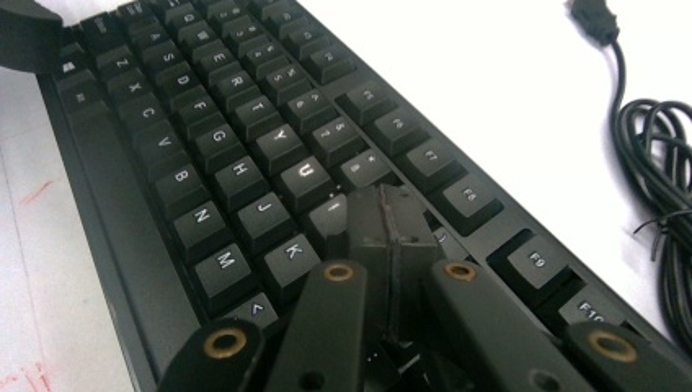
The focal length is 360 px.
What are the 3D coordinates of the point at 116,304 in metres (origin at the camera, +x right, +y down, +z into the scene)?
(-0.070, 0.033, 0.108)

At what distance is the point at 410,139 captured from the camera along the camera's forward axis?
13.2cm

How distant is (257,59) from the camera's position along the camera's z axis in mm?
156

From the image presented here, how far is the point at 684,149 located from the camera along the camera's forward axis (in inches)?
5.70

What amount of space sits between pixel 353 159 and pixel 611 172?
0.369 feet

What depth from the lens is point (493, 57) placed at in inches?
7.31

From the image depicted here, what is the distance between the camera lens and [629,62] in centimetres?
18.5

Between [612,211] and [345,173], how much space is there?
0.108m

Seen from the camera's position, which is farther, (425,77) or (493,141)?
(425,77)

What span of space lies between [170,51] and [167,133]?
1.99 inches

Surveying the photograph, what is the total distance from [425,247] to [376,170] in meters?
0.053

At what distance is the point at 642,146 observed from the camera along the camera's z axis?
14.6 cm

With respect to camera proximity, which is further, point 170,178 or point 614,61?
point 614,61

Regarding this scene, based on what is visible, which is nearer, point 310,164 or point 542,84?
point 310,164

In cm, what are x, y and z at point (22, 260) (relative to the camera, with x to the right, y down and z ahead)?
(-11.9, 2.4, 13.0)

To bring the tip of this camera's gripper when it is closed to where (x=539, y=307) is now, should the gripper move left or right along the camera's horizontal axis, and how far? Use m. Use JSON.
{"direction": "right", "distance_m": 0.047}

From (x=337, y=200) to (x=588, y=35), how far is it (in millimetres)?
184

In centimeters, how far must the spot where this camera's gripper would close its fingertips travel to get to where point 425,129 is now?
4.6

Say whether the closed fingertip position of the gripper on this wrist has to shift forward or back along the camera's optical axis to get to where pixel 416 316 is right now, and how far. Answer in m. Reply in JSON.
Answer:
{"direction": "back", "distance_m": 0.035}

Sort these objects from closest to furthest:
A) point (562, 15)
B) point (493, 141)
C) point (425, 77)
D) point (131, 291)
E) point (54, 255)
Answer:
point (131, 291) < point (54, 255) < point (493, 141) < point (425, 77) < point (562, 15)

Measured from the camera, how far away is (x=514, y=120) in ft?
0.537

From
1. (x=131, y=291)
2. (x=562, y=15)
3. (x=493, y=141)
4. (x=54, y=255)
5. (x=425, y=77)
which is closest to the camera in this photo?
(x=131, y=291)

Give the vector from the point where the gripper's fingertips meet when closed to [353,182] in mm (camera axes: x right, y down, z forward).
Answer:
(-6, -13, 9)

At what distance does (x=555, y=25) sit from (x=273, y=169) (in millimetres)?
186

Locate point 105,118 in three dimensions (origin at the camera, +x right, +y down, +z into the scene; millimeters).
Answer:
(-97, -32, 143)

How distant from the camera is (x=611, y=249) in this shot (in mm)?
131

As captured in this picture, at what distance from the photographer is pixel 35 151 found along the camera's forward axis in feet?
0.513
